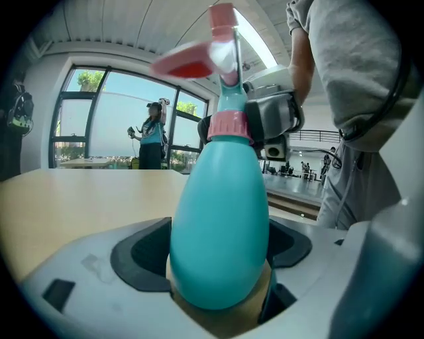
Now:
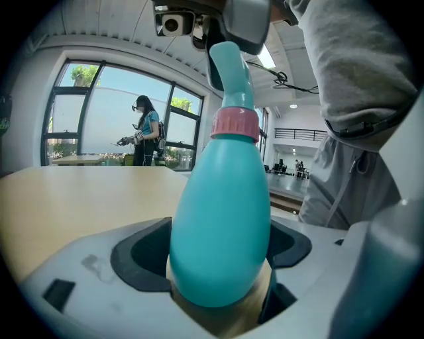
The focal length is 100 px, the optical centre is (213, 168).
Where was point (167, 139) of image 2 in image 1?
[174, 142]
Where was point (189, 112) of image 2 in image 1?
[194, 116]
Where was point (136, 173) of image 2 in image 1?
[141, 176]
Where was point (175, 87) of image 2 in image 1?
[180, 91]
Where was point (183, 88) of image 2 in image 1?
[188, 92]
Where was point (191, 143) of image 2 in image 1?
[197, 146]
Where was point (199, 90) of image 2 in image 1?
[204, 94]
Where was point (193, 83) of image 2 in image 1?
[198, 87]
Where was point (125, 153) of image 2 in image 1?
[132, 157]
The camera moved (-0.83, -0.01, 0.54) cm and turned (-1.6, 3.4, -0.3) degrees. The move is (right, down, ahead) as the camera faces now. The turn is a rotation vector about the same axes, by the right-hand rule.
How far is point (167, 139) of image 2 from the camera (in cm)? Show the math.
In image 1: (174, 142)
Lens distortion: small
Without the rotation = (174, 142) rotated by (1.6, -3.4, 0.3) degrees = (167, 138)
Disparity in y = 138 − 139 = -1 px, too small to triangulate
Depth by eye ≈ 212.4 cm
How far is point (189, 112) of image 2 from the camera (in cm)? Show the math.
In image 1: (194, 116)
Lens distortion: too large to triangulate
Depth by eye ≈ 231.4 cm
